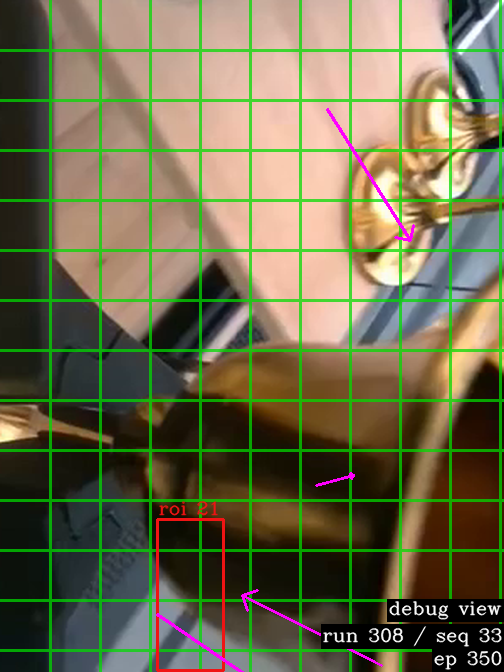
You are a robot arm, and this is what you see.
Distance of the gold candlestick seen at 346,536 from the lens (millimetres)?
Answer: about 47 millimetres
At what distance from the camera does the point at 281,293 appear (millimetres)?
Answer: about 222 millimetres
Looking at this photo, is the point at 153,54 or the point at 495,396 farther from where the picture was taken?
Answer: the point at 153,54
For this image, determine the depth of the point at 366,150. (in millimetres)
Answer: about 258 millimetres
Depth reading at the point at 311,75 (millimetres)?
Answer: about 228 millimetres
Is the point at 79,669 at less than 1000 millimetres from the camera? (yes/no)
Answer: yes
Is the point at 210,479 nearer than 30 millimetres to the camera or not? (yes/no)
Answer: no
